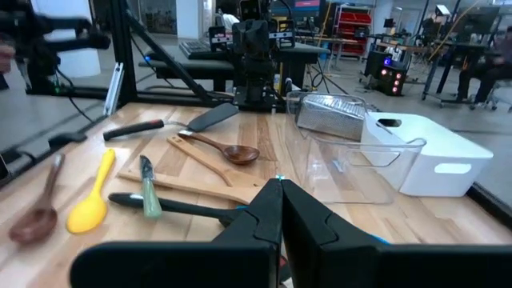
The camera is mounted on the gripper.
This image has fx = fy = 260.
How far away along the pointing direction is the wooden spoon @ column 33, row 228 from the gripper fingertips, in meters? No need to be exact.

0.14 m

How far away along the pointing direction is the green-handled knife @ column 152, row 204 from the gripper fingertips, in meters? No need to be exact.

0.17 m

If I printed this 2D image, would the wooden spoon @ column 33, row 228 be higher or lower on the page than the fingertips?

lower

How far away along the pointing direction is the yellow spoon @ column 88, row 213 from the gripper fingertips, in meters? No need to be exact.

0.18 m

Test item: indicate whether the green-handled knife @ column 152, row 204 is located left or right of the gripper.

left

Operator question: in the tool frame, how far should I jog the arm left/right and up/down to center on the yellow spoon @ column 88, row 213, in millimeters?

224 mm left, 139 mm down

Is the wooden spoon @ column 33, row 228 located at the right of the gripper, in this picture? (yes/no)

no

